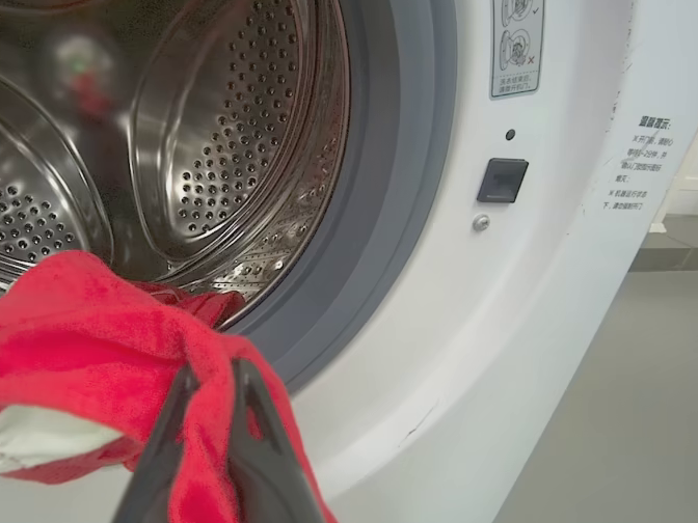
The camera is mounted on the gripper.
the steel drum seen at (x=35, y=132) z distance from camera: 46 cm
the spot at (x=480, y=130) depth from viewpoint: 25 cm
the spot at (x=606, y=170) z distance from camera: 27 cm
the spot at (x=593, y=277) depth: 31 cm
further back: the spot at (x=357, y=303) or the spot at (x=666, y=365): the spot at (x=666, y=365)
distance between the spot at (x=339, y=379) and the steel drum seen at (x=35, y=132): 40 cm
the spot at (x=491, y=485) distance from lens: 38 cm
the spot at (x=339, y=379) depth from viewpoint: 30 cm
